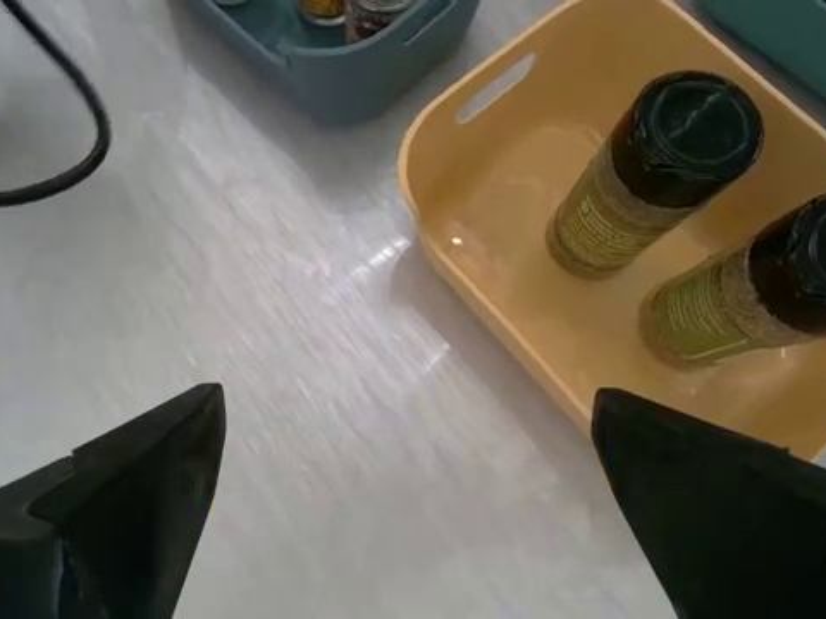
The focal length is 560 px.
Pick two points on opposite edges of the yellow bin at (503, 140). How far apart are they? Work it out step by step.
Actual size ≈ 14.3 cm
Edges: (532, 372), (810, 117)
Size in pixels = √((810 − 532)² + (372 − 117)²) = 377 px
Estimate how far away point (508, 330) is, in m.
0.227
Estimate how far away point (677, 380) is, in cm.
26.5
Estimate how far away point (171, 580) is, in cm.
8.4
